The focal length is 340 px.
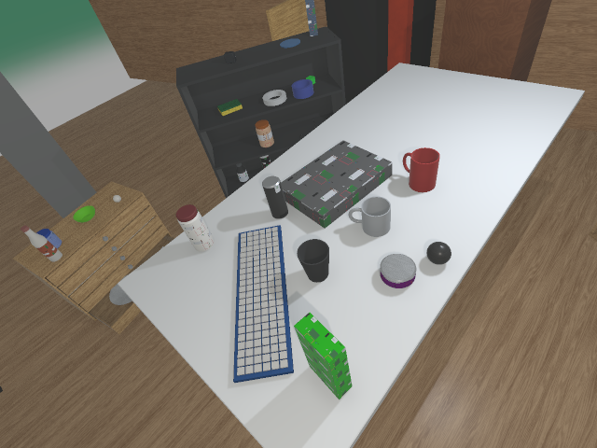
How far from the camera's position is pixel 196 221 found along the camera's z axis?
3.075 feet

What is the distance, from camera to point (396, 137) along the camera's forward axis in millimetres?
1242

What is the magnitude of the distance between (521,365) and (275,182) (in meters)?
1.351

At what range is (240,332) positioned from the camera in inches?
31.39

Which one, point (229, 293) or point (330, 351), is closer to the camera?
point (330, 351)

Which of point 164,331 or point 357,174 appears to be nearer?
point 164,331

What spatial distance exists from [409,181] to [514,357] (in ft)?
3.390

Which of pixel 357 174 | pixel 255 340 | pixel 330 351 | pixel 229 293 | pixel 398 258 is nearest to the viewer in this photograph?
pixel 330 351

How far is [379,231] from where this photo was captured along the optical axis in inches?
36.43

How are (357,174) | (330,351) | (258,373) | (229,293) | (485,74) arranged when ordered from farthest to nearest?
(485,74) → (357,174) → (229,293) → (258,373) → (330,351)

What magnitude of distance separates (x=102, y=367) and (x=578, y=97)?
244.3 cm

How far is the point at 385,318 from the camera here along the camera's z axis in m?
0.777

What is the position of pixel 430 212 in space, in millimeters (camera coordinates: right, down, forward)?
(376, -33, 971)

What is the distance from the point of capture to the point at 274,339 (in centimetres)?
77.1

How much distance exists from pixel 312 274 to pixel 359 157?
0.466 metres

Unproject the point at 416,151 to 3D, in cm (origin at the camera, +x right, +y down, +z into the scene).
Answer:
(34.9, -21.4, 100.8)

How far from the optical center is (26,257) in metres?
1.828

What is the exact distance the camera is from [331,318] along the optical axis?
2.625 ft

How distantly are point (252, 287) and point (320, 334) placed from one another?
1.115 ft

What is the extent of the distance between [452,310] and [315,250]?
1.141m

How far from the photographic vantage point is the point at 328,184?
1.047m

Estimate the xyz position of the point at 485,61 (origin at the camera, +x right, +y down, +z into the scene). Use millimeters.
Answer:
(766, -667, 1397)

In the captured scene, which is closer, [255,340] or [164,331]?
[255,340]
